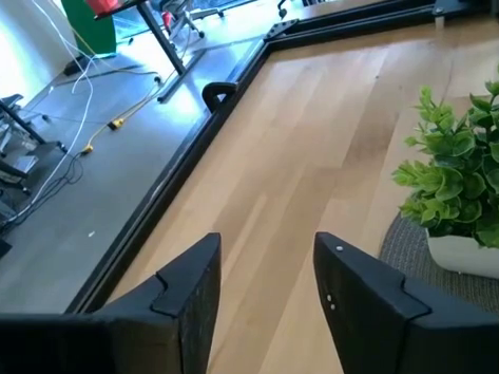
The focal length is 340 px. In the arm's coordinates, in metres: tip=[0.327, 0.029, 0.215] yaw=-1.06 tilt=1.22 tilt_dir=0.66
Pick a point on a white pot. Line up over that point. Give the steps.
White pot: pixel (483, 257)
Where the gripper would land: below the image
Error right in the image ≈ 0.118 m
Error up in the image ≈ 0.083 m
Image right, in the arm's axes = (cos(yaw), sin(yaw)) = (cos(-1.06), sin(-1.06)) = (0.489, -0.872)
Image up, in the arm's axes = (-sin(yaw), cos(yaw)) = (0.872, 0.489)
Move = error right × image right + error up × image up = 0.118 × (0.489, -0.872) + 0.083 × (0.872, 0.489) = (0.130, -0.062) m
Goal = tip + move = (0.327, 0.029) + (0.130, -0.062) = (0.457, -0.033) m
Distance to move = √(0.130² + (-0.062)²) = 0.144 m
Lined up to begin with (within 0.02 m)? 0.144 ≥ 0.02, so no
